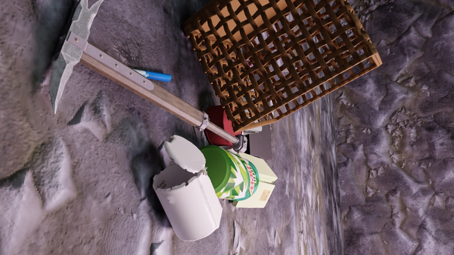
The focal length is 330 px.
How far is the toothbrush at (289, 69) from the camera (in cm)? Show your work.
Opposite edges: (264, 68), (317, 70)
True size across the view ~ 14.5 cm
Size in pixels = sqrt((317 - 264)**2 + (70 - 68)**2) = 53 px
Depth = focal length * true size / size in pixels = 330 * 14.5 / 53 = 90.3 cm
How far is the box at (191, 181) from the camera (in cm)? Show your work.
Opposite edges: (171, 136), (206, 237)
True size across the view ~ 14.9 cm
Size in pixels = sqrt((206 - 171)**2 + (237 - 136)**2) = 107 px
Depth = focal length * true size / size in pixels = 330 * 14.9 / 107 = 46.0 cm
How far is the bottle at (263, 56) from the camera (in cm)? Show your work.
Opposite edges: (263, 49), (250, 67)
True size across the view ~ 6.2 cm
Size in pixels = sqrt((263 - 250)**2 + (67 - 49)**2) = 22 px
Depth = focal length * true size / size in pixels = 330 * 6.2 / 22 = 93.0 cm
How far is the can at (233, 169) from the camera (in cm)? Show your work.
Opposite edges: (207, 173), (258, 173)
True size across the view ~ 9.1 cm
Size in pixels = 258 - 207 = 51 px
Depth = focal length * true size / size in pixels = 330 * 9.1 / 51 = 58.9 cm
